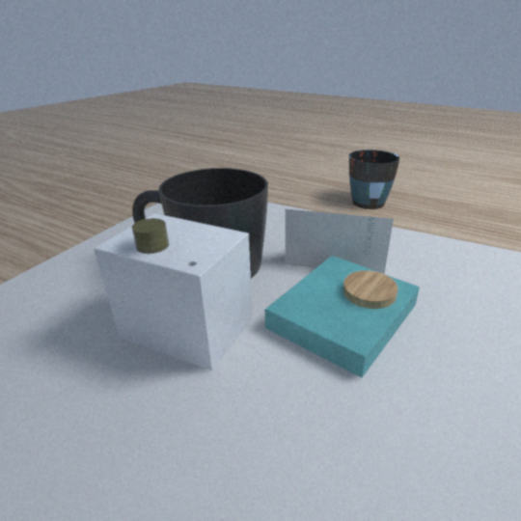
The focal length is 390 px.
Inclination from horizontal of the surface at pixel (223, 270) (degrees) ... 90
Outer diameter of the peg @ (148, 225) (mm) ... 18
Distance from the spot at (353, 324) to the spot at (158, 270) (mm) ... 120
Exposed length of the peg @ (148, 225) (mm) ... 13
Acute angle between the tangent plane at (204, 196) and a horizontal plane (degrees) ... 85
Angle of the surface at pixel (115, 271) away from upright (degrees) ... 0
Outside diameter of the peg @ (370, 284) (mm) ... 36
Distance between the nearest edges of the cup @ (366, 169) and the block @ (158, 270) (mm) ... 213
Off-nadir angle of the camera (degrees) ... 59
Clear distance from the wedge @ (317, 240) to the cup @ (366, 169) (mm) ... 108
